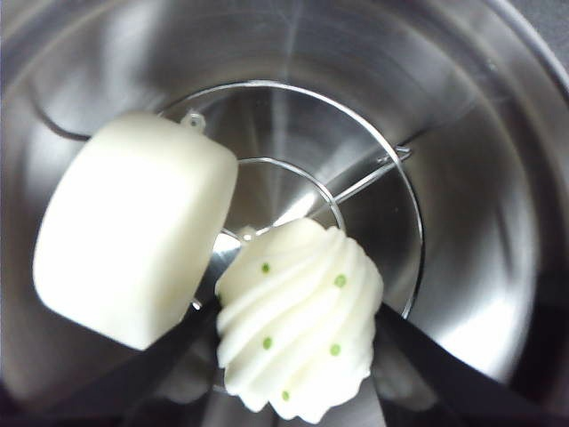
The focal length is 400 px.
What gripper opening do I need for the smooth cream bun near <133, 228>?
(a) 84 mm
(b) 335 mm
(c) 168 mm
(d) 42 mm
(d)
how far away is the smooth cream bun near <133, 228> from the white ridged bun near <298, 320>
(a) 49 mm
(b) 115 mm
(c) 75 mm
(d) 32 mm
(a)
